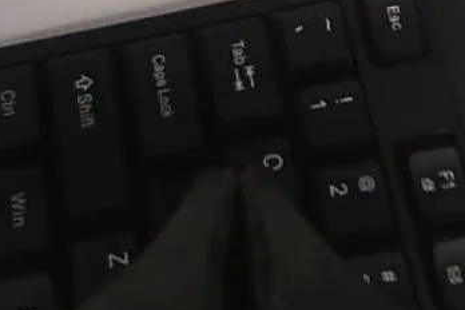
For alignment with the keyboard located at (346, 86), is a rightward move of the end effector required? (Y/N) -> Y
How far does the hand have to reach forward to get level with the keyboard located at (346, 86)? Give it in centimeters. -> Approx. 4.1 cm
